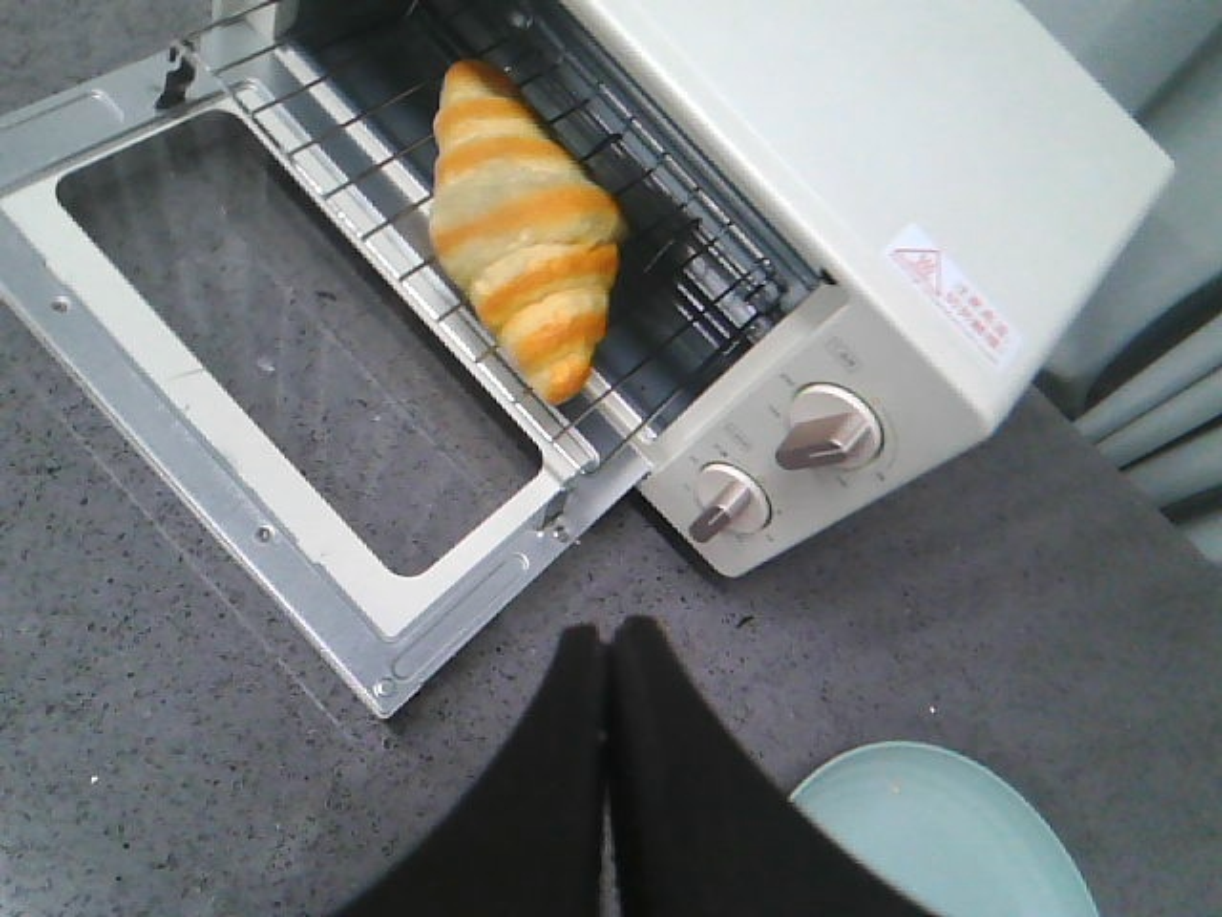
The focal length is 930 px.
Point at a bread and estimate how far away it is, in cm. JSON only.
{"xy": [524, 230], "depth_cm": 36.2}
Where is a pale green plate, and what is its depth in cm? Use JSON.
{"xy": [927, 816], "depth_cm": 45.3}
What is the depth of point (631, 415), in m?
0.438
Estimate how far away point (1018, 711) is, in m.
0.512
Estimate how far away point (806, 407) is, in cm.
33.5
